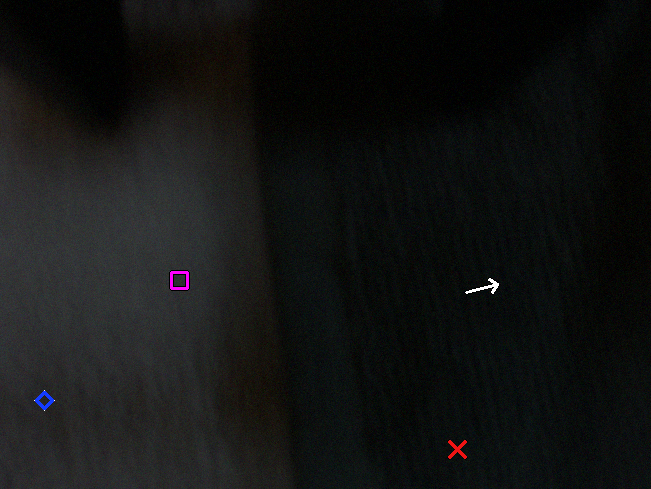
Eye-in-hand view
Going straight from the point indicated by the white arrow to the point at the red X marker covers one inch.
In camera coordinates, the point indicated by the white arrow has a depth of four inches.
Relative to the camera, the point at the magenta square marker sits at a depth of four inches.
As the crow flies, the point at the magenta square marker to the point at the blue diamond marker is one inch.
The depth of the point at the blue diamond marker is four inches.
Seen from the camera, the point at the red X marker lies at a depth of four inches.
